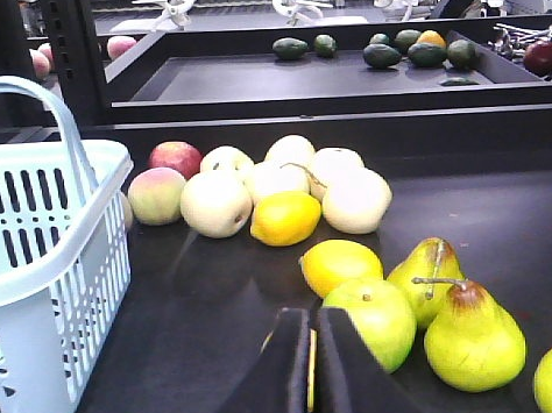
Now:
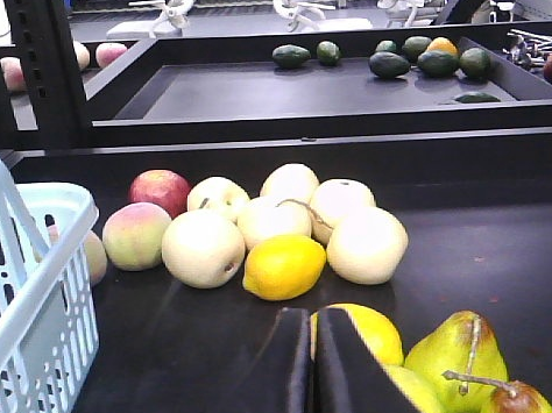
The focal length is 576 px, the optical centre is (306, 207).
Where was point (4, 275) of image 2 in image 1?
[51, 218]
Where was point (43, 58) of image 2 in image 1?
[71, 44]
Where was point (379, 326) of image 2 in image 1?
[364, 254]
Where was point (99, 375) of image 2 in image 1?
[132, 300]
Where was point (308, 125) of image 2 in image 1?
[306, 105]
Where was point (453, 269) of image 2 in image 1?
[431, 222]
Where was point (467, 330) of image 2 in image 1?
[433, 251]
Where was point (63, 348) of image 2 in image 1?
[107, 269]
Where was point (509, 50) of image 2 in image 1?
[494, 43]
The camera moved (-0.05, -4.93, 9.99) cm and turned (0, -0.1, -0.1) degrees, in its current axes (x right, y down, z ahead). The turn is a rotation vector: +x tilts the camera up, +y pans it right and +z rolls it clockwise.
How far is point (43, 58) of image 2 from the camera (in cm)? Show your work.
In image 1: (71, 44)
Lens distortion: small
Corrected for the turn = (71, 44) rotated by (0, 0.1, 0.1) degrees = (72, 44)
Shift in x = 72 − 43 = 29 px
Pixels from centre = 72 − 306 = -234 px
Depth = (focal length × move right − pixels from centre × move ahead) ÷ shift = (576 × (-0.05) − (-234) × 9.99) ÷ 29 = (-28.8 − (-2337.66)) ÷ 29 = 2308.86 ÷ 29 = 79.6 cm
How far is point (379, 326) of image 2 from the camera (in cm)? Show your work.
In image 1: (364, 254)
Lens distortion: small
Corrected for the turn = (364, 254) rotated by (0, 0.1, 0.1) degrees = (365, 254)
Shift in y = 254 − 326 = -72 px
Pixels from centre = 254 − 207 = 47 px
Depth = (focal length × move down − pixels from centre × move ahead) ÷ shift = (576 × (-4.93) − 47 × 9.99) ÷ (-72) = (-2839.68 − 469.53) ÷ (-72) = -3309.21 ÷ (-72) = 46.0 cm
